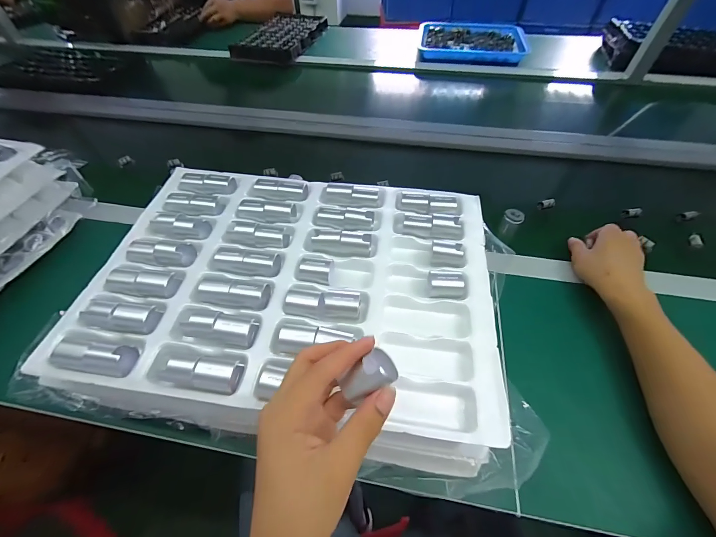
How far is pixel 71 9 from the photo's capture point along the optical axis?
1.004 m

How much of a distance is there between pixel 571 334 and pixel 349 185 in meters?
0.396

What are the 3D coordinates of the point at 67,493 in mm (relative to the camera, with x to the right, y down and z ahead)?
(-718, 555, 768)

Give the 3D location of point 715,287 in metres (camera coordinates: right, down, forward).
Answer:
(0.586, 0.030, 0.510)

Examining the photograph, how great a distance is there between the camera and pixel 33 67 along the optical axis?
0.872 metres

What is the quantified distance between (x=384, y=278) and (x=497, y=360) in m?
0.141

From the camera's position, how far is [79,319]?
0.329 metres

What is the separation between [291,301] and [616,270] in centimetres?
40.9

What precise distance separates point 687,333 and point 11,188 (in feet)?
4.022

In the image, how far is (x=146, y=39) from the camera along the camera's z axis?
107.5cm

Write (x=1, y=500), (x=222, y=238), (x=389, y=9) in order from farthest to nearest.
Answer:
(x=389, y=9) → (x=1, y=500) → (x=222, y=238)

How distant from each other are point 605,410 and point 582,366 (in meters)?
0.058

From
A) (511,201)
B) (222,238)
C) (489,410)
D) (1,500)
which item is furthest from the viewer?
(511,201)

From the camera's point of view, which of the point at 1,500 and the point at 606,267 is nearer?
the point at 606,267

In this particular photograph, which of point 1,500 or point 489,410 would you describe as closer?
point 489,410

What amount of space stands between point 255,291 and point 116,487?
958 millimetres

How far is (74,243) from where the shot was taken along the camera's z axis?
0.534 meters

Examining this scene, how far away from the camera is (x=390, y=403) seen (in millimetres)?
222

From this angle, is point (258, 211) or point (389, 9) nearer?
point (258, 211)

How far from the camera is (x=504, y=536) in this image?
0.489m

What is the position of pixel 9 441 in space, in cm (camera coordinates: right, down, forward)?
(-75.8, 37.5, 67.4)

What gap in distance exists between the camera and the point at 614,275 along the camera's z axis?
1.313 ft

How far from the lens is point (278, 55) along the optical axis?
0.954m
